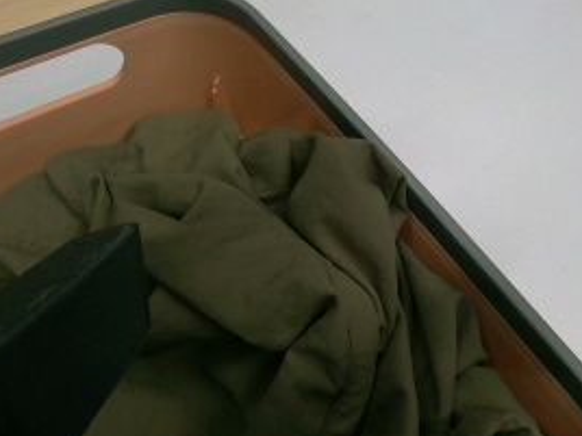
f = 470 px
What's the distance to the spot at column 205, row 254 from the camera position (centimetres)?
14.7
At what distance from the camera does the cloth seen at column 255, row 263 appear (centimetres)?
14.8
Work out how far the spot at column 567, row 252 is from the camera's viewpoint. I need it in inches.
9.9
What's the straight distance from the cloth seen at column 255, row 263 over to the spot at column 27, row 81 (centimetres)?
25.4
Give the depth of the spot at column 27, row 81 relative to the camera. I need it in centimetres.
31.8
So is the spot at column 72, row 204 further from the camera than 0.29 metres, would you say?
no
